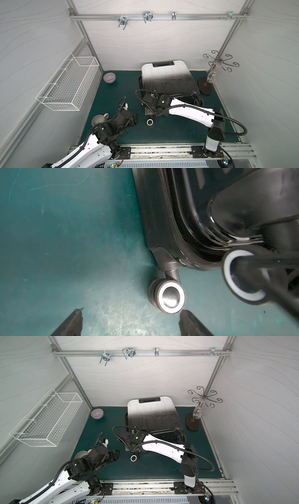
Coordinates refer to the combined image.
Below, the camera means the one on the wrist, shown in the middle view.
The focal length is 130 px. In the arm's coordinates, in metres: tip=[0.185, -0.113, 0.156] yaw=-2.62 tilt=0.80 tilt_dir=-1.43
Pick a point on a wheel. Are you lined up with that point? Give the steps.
Wheel: at (170, 297)
Going straight down, the gripper lands at: (101, 298)
Offset right in the picture ≈ 0.103 m
Offset up in the picture ≈ 0.003 m
Picture right, in the arm's axes = (cos(yaw), sin(yaw)) = (cos(-2.62), sin(-2.62)) = (-0.867, -0.498)
Picture up, in the arm's axes = (-sin(yaw), cos(yaw)) = (0.498, -0.867)
Move = offset right * picture right + offset up * picture up = 0.103 * (-0.867, -0.498) + 0.003 * (0.498, -0.867) = (-0.088, -0.054) m
Target = tip + move = (0.185, -0.113) + (-0.088, -0.054) = (0.097, -0.167) m
Distance to move = sqrt((-0.088)^2 + (-0.054)^2) = 0.103 m
Lined up (within 0.02 m)? 0.103 >= 0.02, so no
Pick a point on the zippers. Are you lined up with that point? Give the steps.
Zippers: at (164, 189)
Going straight down, the gripper lands at: (101, 298)
Offset right in the picture ≈ 0.065 m
Offset up in the picture ≈ 0.145 m
Picture right, in the arm's axes = (cos(yaw), sin(yaw)) = (cos(-2.62), sin(-2.62)) = (-0.867, -0.498)
Picture up, in the arm's axes = (-sin(yaw), cos(yaw)) = (0.498, -0.867)
Move = offset right * picture right + offset up * picture up = 0.065 * (-0.867, -0.498) + 0.145 * (0.498, -0.867) = (0.016, -0.158) m
Target = tip + move = (0.185, -0.113) + (0.016, -0.158) = (0.201, -0.271) m
Distance to move = sqrt(0.016^2 + (-0.158)^2) = 0.159 m
Lined up (within 0.02 m)? 0.159 >= 0.02, so no
